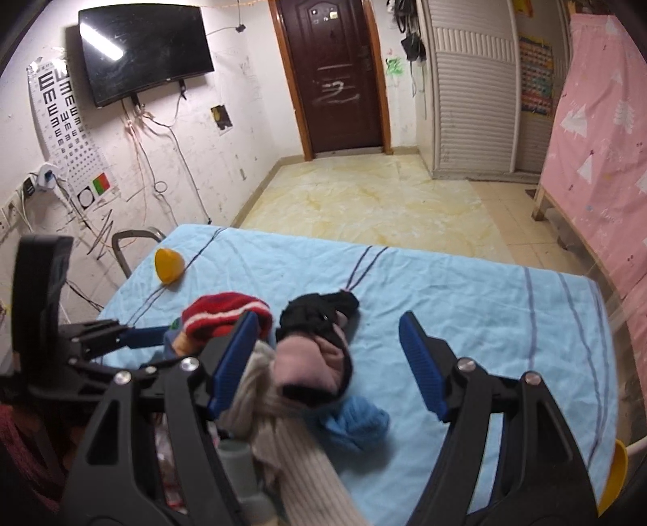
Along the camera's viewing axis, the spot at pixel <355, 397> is 0.123 m out.
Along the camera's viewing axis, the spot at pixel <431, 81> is 1.312 m out.
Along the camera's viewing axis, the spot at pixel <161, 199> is 1.023 m out.
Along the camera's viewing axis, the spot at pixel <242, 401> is 0.102 m out.
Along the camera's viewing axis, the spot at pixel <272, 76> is 1.915 m out.
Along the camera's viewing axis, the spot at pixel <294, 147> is 2.461 m out.
